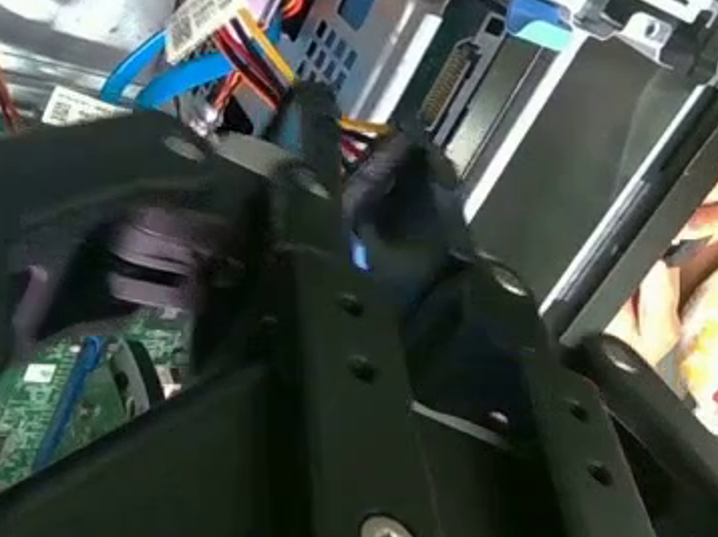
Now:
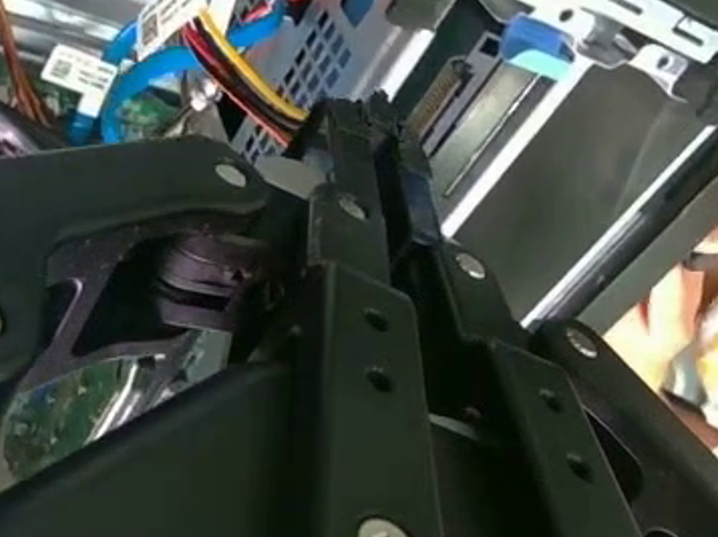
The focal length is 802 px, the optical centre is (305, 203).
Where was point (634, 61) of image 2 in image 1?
[624, 31]
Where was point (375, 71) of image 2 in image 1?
[384, 66]
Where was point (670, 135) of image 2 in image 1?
[657, 108]
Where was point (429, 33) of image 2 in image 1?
[436, 19]
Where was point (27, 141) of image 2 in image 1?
hidden
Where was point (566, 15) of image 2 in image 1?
out of view
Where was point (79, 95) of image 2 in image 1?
hidden
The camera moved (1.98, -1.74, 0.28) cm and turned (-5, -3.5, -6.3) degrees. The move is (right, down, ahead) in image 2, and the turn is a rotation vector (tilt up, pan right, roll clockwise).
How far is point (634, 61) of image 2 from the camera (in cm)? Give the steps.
In image 1: (624, 31)
Lens distortion: small
Without the rotation = (624, 31) rotated by (5, 3.5, 6.3) degrees = (712, -9)
Shift in x = 712 − 634 = 78 px
Pixels from centre = 712 − 305 = 407 px
Depth = (focal length × move right − pixels from centre × move ahead) / shift = (802 × 1.98 − 407 × 0.28) / 78 = (1587.96 − 113.96) / 78 = 1474 / 78 = 18.9 cm
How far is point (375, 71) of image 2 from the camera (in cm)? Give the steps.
In image 1: (384, 66)
Lens distortion: small
Without the rotation = (384, 66) rotated by (5, 3.5, 6.3) degrees = (455, 4)
Shift in x = 455 − 375 = 80 px
Pixels from centre = 455 − 305 = 150 px
Depth = (focal length × move right − pixels from centre × move ahead) / shift = (802 × 1.98 − 150 × 0.28) / 80 = (1587.96 − 42) / 80 = 1545.96 / 80 = 19.3 cm
